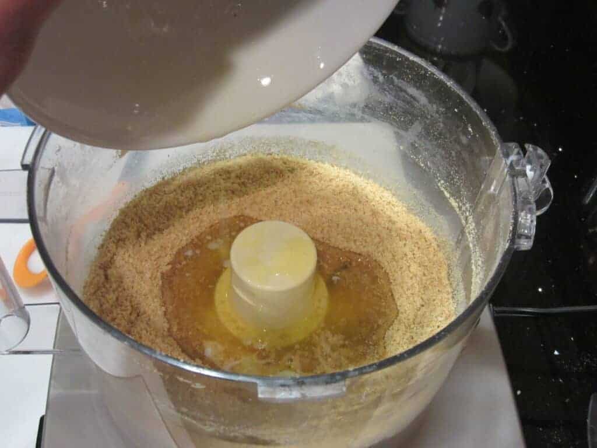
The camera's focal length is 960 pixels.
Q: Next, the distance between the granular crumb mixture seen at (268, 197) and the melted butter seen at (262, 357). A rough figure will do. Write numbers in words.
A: Ninety millimetres.
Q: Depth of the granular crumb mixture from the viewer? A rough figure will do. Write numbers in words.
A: Four hundred fifty-six millimetres.
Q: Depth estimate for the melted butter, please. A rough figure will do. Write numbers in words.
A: Three hundred ninety-seven millimetres.
